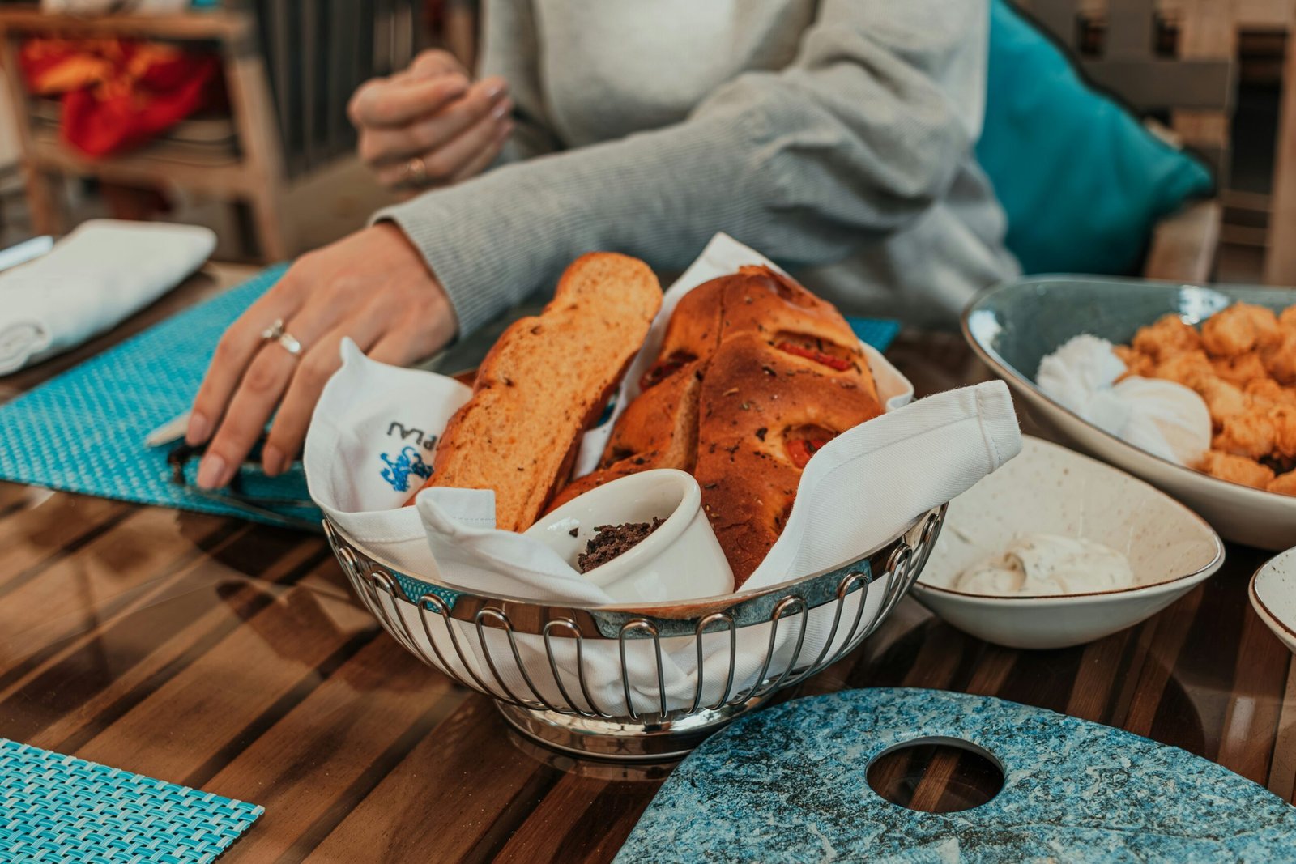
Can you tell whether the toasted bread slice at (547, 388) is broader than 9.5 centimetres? no
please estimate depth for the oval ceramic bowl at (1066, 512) 56.4 centimetres
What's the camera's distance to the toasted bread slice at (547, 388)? 54.0 centimetres
